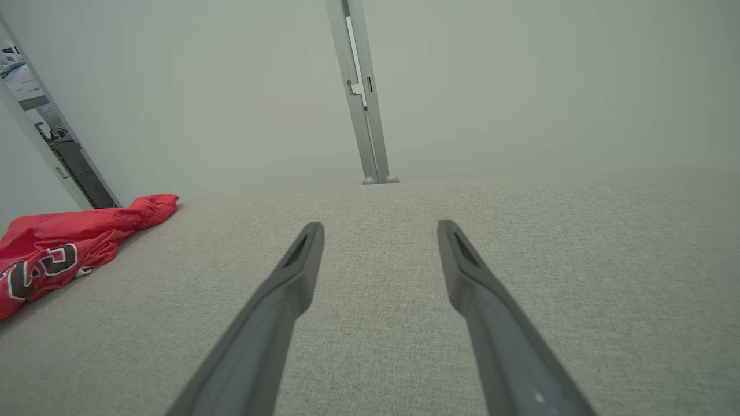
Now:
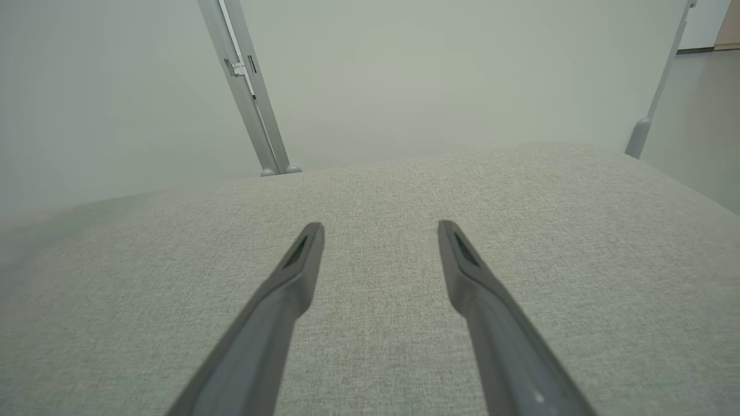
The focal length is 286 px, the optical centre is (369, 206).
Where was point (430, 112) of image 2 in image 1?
[537, 131]
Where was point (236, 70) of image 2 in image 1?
[354, 90]
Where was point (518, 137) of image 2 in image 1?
[636, 160]
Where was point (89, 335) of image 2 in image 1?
hidden
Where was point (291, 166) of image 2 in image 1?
[390, 176]
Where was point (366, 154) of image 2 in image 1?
[464, 169]
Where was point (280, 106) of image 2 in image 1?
[388, 121]
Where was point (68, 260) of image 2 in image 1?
[241, 237]
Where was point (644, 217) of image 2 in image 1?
out of view
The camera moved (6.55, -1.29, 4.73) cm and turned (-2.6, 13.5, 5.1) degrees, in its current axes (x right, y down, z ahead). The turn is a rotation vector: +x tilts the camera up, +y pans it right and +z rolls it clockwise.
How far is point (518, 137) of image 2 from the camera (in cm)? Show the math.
Match in image 1: (636, 160)
Lens distortion: too large to triangulate
Depth by eye ≈ 72.2 cm
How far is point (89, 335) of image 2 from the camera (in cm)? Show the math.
Match in image 1: hidden, so can't triangulate
Depth by eye ≈ 20.4 cm
